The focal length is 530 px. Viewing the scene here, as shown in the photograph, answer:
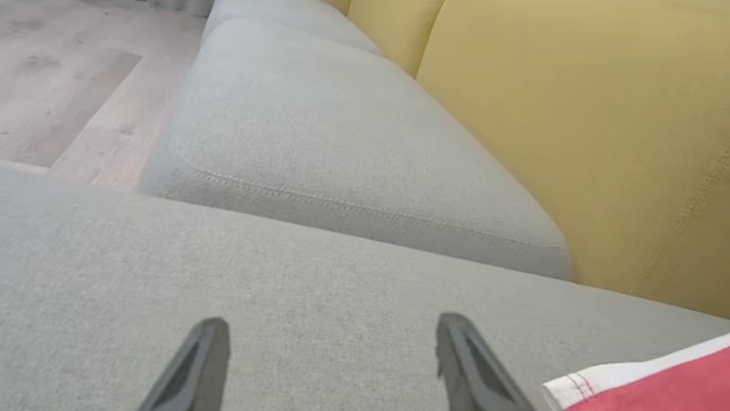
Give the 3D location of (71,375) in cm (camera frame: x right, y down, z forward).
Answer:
(-13.1, 7.5, 22.1)

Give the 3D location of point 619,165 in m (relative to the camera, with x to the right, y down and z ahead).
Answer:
(0.346, -0.052, 0.760)

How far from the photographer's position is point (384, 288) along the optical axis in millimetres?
373

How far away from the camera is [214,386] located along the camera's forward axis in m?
0.087

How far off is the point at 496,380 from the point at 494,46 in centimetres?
121.7

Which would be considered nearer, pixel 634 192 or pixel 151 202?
pixel 151 202

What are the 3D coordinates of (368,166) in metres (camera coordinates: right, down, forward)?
(0.004, -0.047, 0.682)

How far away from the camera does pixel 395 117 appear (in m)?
0.908

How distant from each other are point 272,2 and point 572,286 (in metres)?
1.778

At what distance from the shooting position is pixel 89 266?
300 mm

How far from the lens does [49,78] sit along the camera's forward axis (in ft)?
5.535

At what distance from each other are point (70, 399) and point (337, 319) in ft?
0.508

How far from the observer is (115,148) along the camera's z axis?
135.8cm

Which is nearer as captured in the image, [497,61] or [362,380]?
[362,380]

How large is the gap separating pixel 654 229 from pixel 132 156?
117.4cm

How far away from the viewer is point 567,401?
246 millimetres

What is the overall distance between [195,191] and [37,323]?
34.3 cm

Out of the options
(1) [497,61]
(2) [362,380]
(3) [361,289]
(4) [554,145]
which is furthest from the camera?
(1) [497,61]

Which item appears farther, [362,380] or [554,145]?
[554,145]

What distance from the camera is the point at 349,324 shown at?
316mm

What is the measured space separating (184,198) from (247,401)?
15.31 inches

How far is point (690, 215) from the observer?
0.662 metres

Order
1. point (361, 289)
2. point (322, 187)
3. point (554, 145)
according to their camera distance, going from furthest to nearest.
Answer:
point (554, 145) → point (322, 187) → point (361, 289)
